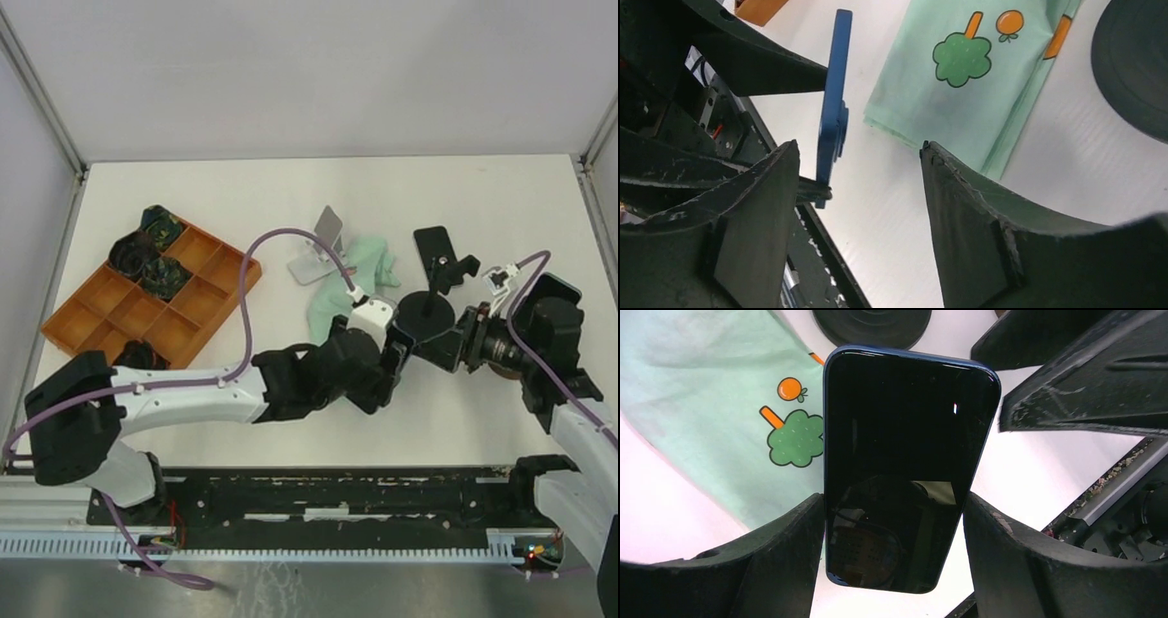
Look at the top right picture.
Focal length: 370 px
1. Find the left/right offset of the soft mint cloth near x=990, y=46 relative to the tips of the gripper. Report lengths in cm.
right by 9.5
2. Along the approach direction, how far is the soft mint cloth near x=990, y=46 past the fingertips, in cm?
12.5
